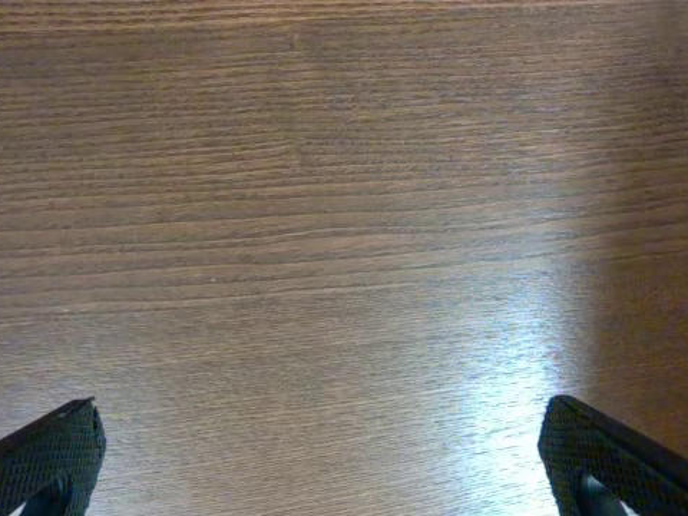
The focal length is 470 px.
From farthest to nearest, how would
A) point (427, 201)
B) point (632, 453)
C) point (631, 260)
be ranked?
point (631, 260), point (427, 201), point (632, 453)

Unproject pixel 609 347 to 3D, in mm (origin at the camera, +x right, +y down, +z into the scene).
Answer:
(124, 42, 221)

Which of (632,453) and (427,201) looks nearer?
(632,453)

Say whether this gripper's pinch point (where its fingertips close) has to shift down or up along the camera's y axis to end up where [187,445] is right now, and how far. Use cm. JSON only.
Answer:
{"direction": "down", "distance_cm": 4.8}

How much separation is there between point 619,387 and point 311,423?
5.87 inches

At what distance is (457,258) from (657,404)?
13.3 cm

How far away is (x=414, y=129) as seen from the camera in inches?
7.21

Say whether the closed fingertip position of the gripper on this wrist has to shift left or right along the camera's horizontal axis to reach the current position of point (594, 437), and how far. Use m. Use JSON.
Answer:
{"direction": "right", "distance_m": 0.047}

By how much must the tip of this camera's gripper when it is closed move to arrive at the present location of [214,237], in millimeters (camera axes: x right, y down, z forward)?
(-46, -42, 86)

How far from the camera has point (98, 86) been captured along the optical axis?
162 mm

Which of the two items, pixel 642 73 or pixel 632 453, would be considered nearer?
pixel 632 453

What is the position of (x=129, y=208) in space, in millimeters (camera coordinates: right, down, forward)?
(-82, -19, 173)

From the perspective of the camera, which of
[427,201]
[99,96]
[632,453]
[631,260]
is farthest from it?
[631,260]

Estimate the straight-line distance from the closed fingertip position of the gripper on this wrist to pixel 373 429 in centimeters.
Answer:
12.7

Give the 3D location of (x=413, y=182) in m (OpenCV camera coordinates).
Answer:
(0.028, -0.030, 0.188)

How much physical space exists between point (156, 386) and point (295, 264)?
7.8 cm

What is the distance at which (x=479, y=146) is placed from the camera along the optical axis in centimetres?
18.9

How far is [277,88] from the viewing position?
17.2 centimetres

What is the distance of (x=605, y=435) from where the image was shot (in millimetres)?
77

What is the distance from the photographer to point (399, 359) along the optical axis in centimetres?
20.6

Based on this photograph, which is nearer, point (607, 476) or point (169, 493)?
point (607, 476)

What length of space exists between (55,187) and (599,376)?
249mm

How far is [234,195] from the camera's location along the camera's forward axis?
0.585 feet

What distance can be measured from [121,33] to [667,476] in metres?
0.189

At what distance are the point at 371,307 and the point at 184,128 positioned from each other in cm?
10.3

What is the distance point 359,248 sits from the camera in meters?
0.191

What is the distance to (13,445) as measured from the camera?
0.070 metres
